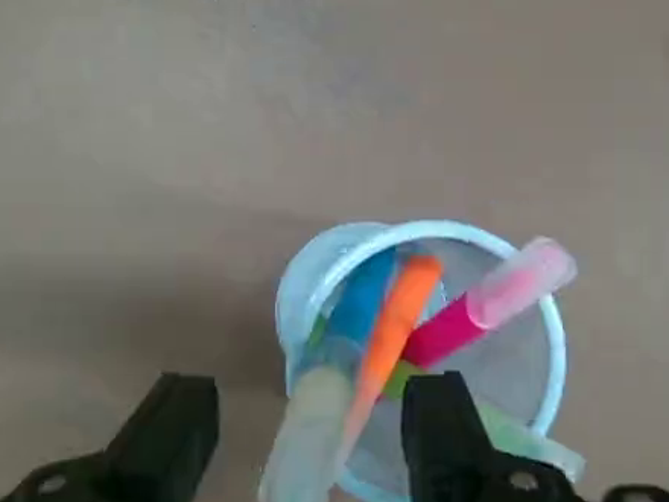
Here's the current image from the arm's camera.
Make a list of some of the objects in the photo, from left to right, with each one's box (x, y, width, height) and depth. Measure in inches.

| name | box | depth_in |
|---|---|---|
| orange marker | [341, 256, 103, 203] | 7.6 |
| pink marker | [401, 237, 175, 131] | 7.4 |

